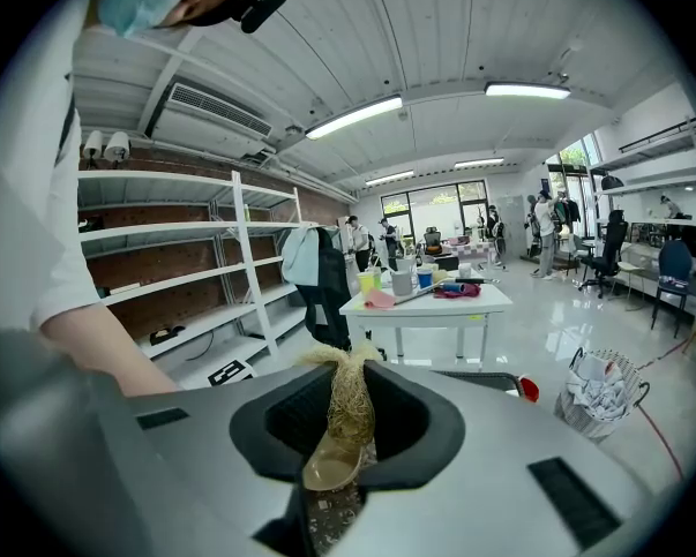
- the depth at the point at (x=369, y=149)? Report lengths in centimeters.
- Roughly 300.5 cm.
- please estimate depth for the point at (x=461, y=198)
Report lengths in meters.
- 4.221 m.
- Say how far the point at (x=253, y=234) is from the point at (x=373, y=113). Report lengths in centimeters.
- About 223.7 cm.
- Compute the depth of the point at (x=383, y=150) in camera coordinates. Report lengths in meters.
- It's 3.082 m away.
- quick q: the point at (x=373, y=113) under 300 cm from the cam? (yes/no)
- yes
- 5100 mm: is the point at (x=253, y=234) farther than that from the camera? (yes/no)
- no
